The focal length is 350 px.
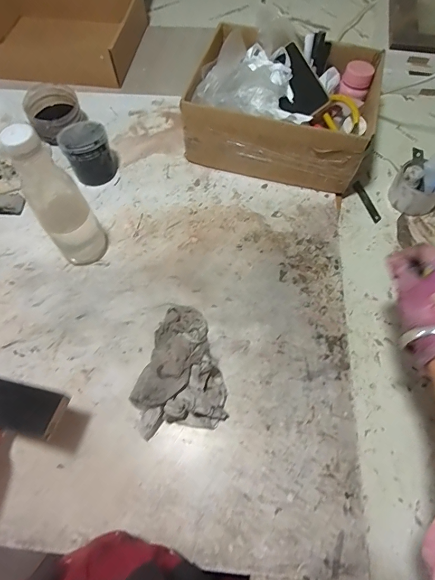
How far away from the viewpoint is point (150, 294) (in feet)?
1.824

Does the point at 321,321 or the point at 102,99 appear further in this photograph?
the point at 102,99

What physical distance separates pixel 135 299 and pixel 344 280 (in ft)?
1.136

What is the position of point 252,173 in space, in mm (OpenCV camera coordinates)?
(67, -221, 665)

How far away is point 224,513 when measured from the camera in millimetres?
416

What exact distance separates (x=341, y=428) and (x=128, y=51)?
93.1 cm

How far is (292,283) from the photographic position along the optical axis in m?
0.563

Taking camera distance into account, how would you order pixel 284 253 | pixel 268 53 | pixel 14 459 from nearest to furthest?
pixel 14 459, pixel 284 253, pixel 268 53

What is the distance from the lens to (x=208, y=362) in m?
0.453

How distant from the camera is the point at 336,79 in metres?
0.646

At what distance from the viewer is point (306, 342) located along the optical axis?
516mm

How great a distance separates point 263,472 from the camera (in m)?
0.436

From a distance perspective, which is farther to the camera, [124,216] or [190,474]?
[124,216]

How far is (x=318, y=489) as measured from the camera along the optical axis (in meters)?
0.429

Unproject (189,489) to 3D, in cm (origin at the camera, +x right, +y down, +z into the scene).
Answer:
(-3.4, 24.5, 43.1)

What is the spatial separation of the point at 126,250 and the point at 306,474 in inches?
16.96

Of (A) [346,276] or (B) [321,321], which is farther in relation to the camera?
(A) [346,276]

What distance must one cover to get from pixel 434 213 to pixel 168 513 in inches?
25.89

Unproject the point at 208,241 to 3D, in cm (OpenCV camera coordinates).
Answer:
(-1.6, -8.4, 60.5)

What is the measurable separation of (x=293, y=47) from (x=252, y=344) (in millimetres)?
559

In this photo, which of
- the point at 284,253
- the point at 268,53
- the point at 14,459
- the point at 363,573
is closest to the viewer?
the point at 363,573

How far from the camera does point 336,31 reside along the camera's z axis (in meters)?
0.906

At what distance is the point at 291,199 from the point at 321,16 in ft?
2.195
